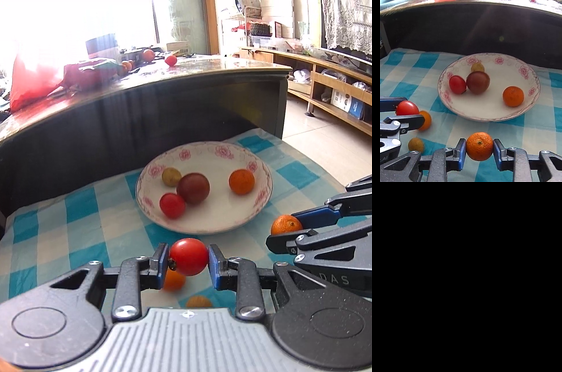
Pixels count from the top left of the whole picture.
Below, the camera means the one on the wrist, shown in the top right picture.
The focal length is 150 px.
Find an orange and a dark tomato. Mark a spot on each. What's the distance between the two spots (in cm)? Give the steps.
Orange: pixel (513, 93), depth ≈ 23.2 cm
Dark tomato: pixel (477, 82), depth ≈ 24.9 cm
Gap across the image ≈ 6.0 cm
Depth gap = 24.9 − 23.2 = 1.7 cm
Total distance = √(gap across the image² + depth gap²) = √(6.0² + 1.7²) = 6.2 cm
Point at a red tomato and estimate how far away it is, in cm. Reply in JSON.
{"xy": [457, 84], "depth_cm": 25.3}
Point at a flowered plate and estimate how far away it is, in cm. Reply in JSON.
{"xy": [528, 102], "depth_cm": 22.7}
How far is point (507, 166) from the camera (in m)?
0.093
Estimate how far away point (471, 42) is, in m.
0.335
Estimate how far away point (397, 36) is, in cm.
36.0
